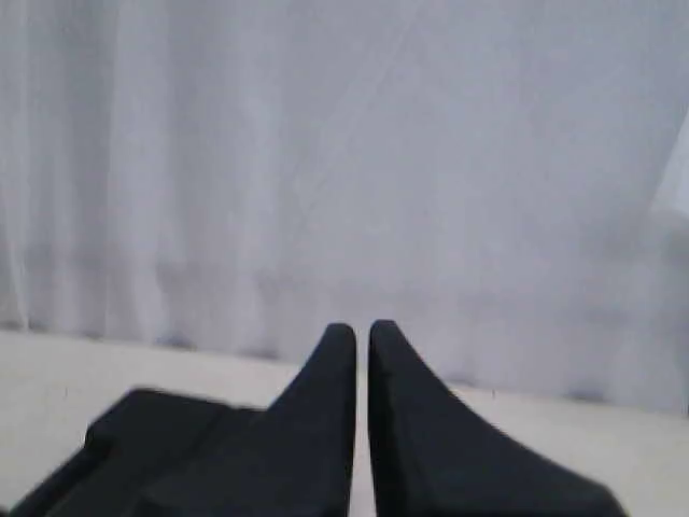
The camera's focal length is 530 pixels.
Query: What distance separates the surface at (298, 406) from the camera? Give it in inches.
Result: 3 inches
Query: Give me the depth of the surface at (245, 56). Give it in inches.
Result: 26 inches
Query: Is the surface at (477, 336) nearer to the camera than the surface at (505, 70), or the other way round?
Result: the surface at (505, 70)
